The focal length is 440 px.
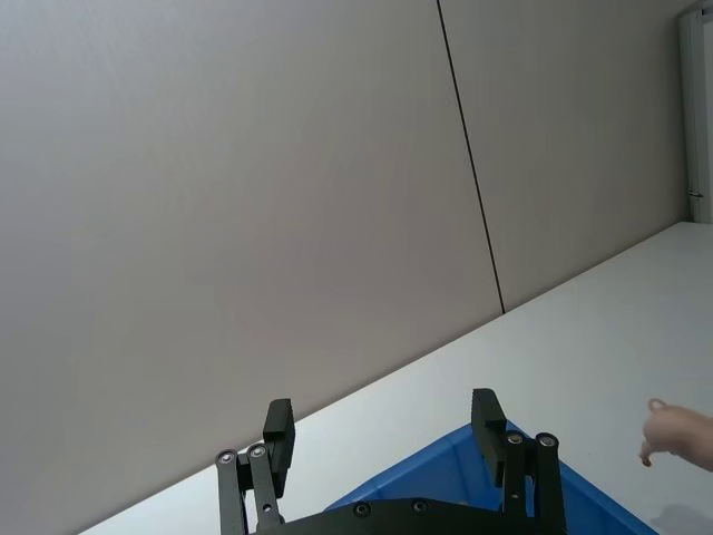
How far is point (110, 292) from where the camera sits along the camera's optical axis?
1.509ft

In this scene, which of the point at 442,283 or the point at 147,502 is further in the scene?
the point at 442,283

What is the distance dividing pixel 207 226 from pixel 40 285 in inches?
6.73

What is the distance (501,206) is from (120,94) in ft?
1.657

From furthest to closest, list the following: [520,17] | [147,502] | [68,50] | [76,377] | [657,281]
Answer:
1. [657,281]
2. [520,17]
3. [147,502]
4. [76,377]
5. [68,50]

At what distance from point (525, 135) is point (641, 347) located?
0.326 metres

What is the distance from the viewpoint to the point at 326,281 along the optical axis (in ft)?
1.829

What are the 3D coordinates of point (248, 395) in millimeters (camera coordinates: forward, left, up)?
(543, 136, -166)

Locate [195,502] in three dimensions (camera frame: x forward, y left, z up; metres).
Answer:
(0.483, 0.181, -0.268)

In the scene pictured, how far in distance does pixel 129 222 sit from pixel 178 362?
0.167 meters

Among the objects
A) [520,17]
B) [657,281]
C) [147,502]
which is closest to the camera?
[147,502]

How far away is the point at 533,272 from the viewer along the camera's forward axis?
27.37 inches

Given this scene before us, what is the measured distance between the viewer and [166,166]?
1.519ft

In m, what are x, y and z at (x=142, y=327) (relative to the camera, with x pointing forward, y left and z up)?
(0.478, 0.237, -0.072)

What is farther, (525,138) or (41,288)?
(525,138)

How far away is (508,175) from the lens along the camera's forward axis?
2.109 feet

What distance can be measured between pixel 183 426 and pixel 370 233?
32.5 cm

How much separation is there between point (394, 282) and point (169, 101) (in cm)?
34.5

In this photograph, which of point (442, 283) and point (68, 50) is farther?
point (442, 283)

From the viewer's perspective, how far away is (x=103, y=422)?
0.478 meters

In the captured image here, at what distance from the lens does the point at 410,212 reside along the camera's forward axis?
58.9 centimetres

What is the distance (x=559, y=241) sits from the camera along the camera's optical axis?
707mm

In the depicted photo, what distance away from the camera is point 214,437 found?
0.533 meters
